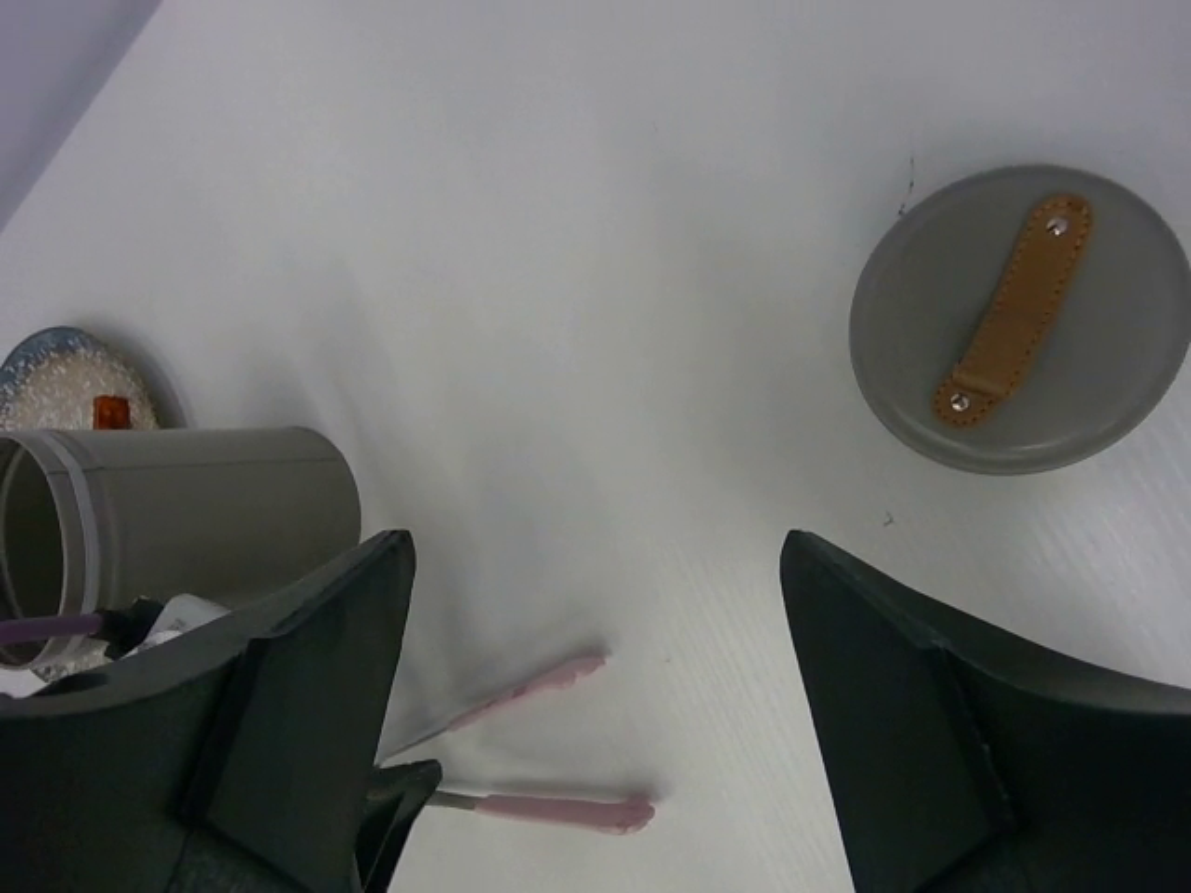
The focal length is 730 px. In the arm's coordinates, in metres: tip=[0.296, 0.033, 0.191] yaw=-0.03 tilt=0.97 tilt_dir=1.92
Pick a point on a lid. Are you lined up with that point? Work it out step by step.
Lid: at (1098, 373)
Where the gripper would land if it went straight down: (806, 500)
Offset right in the picture ≈ 0.102 m
Offset up in the picture ≈ 0.045 m
Picture right, in the arm's axes = (cos(yaw), sin(yaw)) = (cos(-0.03), sin(-0.03)) = (1.000, -0.030)
Picture up, in the arm's axes = (-sin(yaw), cos(yaw)) = (0.030, 1.000)
Move = offset right × picture right + offset up × picture up = 0.102 × (1.000, -0.030) + 0.045 × (0.030, 1.000) = (0.103, 0.042) m
Goal = tip + move = (0.296, 0.033) + (0.103, 0.042) = (0.399, 0.075) m
Distance to move = √(0.103² + 0.042²) = 0.111 m
Lined up (within 0.02 m)? 0.111 ≥ 0.02, so no
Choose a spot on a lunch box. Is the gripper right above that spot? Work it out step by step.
Lunch box: at (205, 506)
Where the gripper would land if it went straight down: (806, 500)
Offset right in the picture ≈ -0.258 m
Offset up in the picture ≈ -0.002 m
Picture right, in the arm's axes = (cos(yaw), sin(yaw)) = (cos(-0.03), sin(-0.03)) = (1.000, -0.030)
Picture up, in the arm's axes = (-sin(yaw), cos(yaw)) = (0.030, 1.000)
Move = offset right × picture right + offset up × picture up = -0.258 × (1.000, -0.030) + (-0.002) × (0.030, 1.000) = (-0.258, 0.006) m
Goal = tip + move = (0.296, 0.033) + (-0.258, 0.006) = (0.038, 0.039) m
Distance to move = √((-0.258)² + 0.006²) = 0.258 m
Lined up (within 0.02 m)? 0.258 ≥ 0.02, so no
